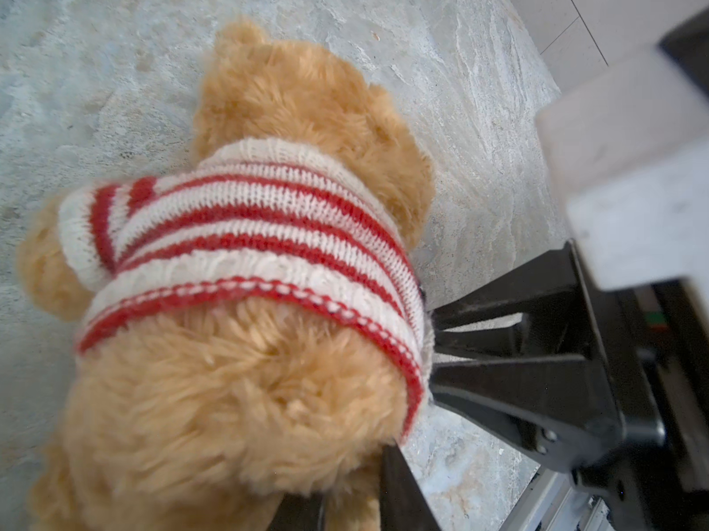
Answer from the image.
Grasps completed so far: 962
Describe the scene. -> A fluffy tan teddy bear in a red and white striped knit top lies on a mottled grey surface. Black gripper parts reach in from the right and bottom, close to the toy. Pale tiles show in the top right corner.
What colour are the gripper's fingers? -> The gripper's fingers are black.
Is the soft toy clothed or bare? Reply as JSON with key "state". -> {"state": "clothed"}
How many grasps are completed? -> So far, 962 grasps have been completed.
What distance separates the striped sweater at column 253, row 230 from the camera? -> about 73 millimeters
